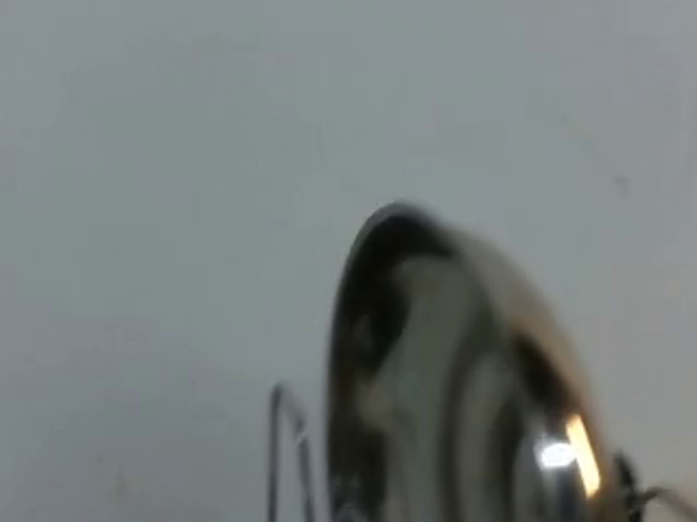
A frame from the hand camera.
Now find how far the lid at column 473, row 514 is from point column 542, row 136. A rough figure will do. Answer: About 11 inches.
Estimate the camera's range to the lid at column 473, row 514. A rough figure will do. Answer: About 16 inches.
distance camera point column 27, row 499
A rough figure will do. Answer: About 24 inches.
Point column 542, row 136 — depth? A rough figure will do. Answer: About 25 inches.
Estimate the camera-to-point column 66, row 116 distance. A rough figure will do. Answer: About 22 inches.
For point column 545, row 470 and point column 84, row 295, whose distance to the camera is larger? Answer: Point column 84, row 295.
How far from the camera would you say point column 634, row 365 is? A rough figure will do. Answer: About 28 inches.
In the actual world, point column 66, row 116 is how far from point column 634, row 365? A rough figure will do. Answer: About 13 inches.
